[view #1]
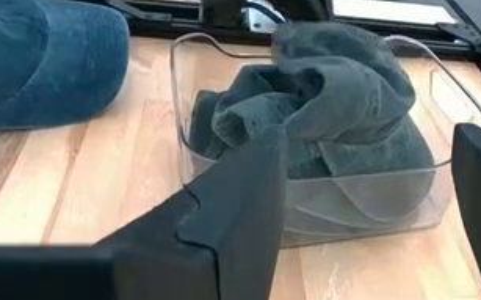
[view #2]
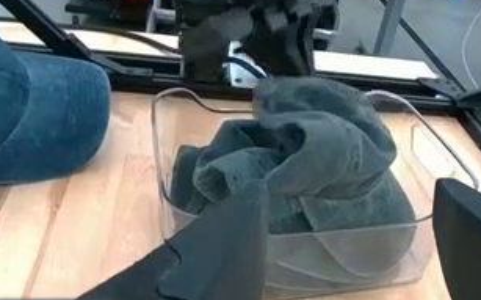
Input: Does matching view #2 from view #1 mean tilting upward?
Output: Yes
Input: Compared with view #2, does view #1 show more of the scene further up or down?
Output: Down
